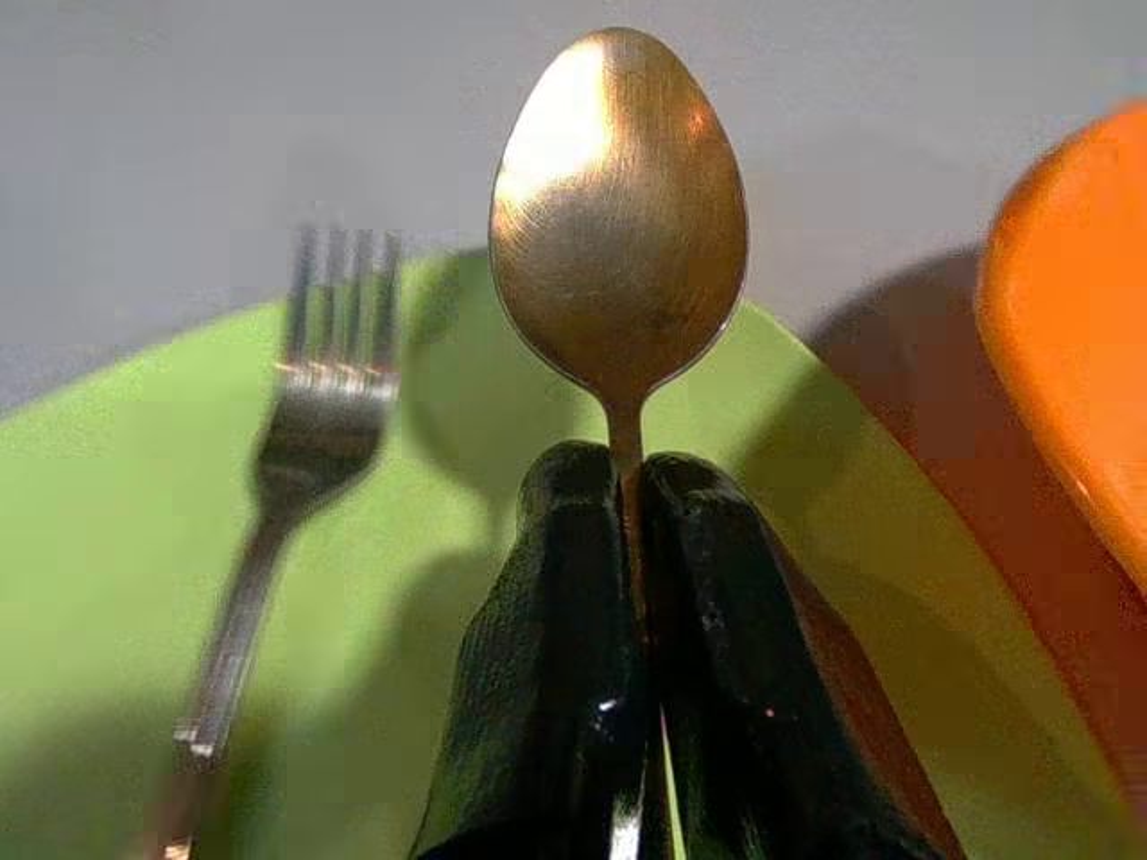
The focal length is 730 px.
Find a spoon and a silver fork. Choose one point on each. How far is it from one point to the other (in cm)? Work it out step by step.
Spoon: pixel (619, 240), depth ≈ 11.3 cm
Silver fork: pixel (336, 371), depth ≈ 13.3 cm
Difference across the image ≈ 5.4 cm
Depth difference = 13.3 - 11.3 = 2.0 cm
Total distance = sqrt(difference across the image^2 + depth difference^2) = sqrt(5.4^2 + 2.0^2) = 5.8 cm
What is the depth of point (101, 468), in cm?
12.2
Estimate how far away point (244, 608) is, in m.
0.110
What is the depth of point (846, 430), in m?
0.124
